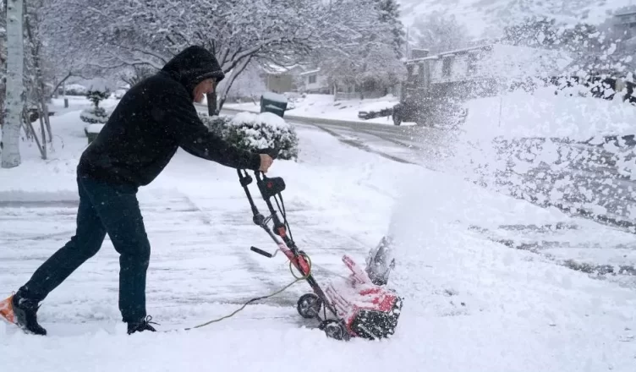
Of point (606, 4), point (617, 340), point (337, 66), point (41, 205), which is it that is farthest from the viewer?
point (337, 66)

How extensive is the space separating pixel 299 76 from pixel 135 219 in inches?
2777

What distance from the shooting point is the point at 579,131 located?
18.2 metres

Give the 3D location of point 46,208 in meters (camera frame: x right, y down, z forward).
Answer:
(-3.65, 0.30, 6.56)

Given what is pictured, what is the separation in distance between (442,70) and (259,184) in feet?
98.9

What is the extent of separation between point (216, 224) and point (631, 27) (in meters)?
11.1

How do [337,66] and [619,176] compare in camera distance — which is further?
[337,66]

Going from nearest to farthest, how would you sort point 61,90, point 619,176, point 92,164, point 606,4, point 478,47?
point 92,164, point 606,4, point 619,176, point 478,47, point 61,90

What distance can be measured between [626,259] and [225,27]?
939cm

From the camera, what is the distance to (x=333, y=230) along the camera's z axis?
19.6ft

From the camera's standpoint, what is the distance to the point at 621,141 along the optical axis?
18641 mm

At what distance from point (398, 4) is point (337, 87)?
13.7 m

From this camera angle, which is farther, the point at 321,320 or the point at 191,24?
the point at 191,24

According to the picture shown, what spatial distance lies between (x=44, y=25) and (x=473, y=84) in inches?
842

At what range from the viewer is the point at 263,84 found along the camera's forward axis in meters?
60.4

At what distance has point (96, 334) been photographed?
2.89m

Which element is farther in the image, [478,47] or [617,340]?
[478,47]

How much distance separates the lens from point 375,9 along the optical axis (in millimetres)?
14258

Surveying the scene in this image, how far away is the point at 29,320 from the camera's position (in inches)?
115

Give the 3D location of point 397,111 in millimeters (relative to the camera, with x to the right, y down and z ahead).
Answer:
(4530, -4288, 27938)

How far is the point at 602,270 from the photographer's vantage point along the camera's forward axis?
476 centimetres

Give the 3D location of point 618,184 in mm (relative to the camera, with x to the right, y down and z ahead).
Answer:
(6339, -27, 10281)

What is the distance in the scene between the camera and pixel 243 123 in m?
10.2
